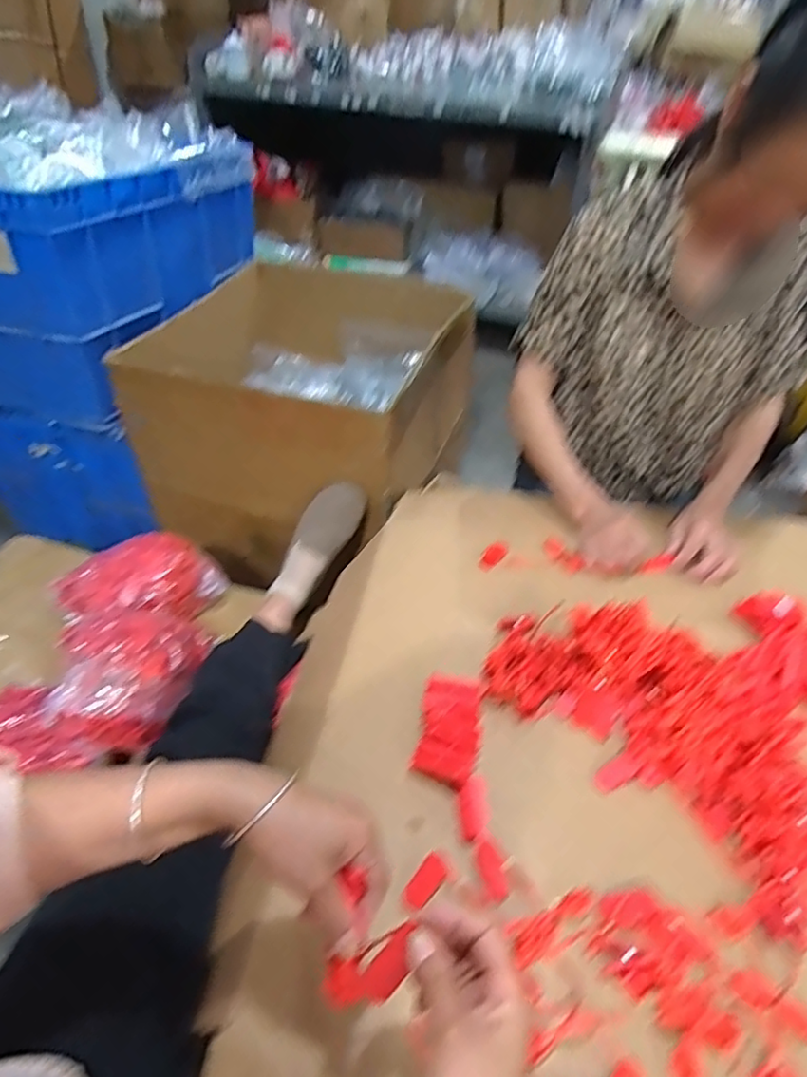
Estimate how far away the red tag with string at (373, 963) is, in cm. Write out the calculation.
Opposite edges: (329, 1003), (414, 922)
Physical size ≈ 7.4 cm
Size in the image = √((414 − 329)² + (1003 − 922)²) = 117 px
Focal length ≈ 610 px
Distance from the camera = focal length × physical size ÷ size in the image = 610 × 7.4 ÷ 117 = 38.6 cm
